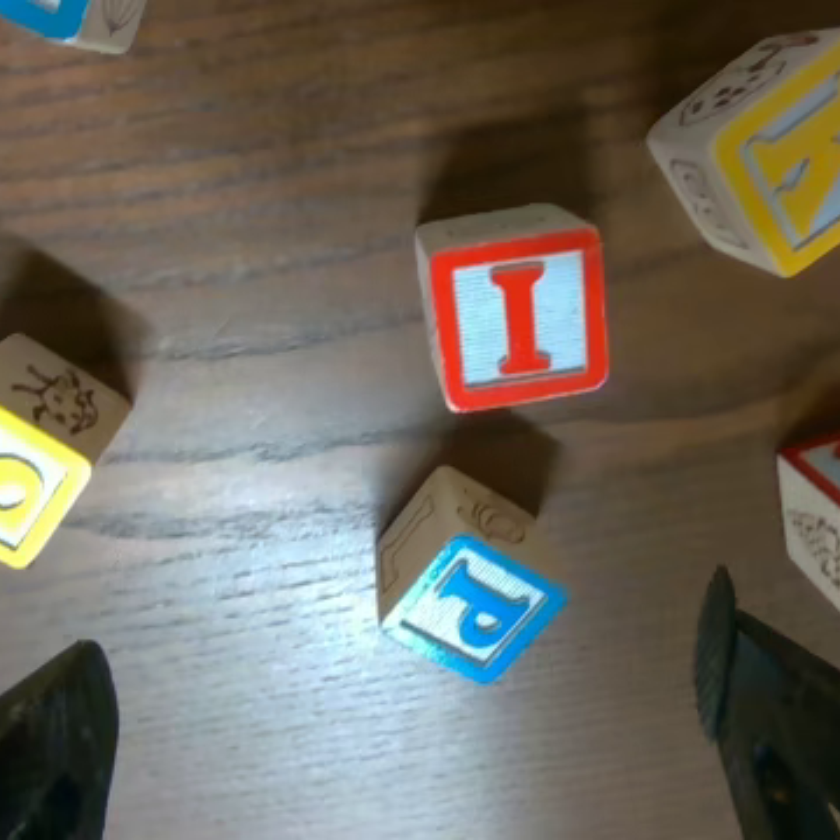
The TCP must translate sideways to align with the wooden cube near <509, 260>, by 2 centimetres to the right.
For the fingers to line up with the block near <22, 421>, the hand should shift 7 centimetres to the left.
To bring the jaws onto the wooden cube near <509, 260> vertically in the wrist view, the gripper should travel 4 centimetres up.
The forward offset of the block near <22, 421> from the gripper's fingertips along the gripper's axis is 5 centimetres.
